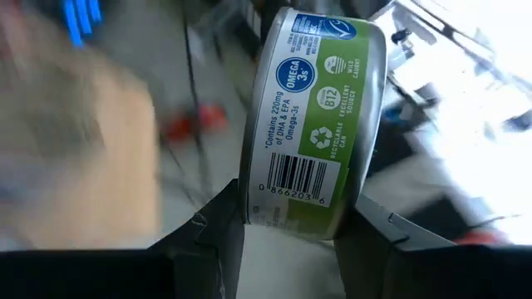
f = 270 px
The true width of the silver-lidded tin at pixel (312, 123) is 1.4 in.
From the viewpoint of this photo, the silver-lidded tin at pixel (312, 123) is 2.9 in away.
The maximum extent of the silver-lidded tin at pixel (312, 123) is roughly 2.7 in.
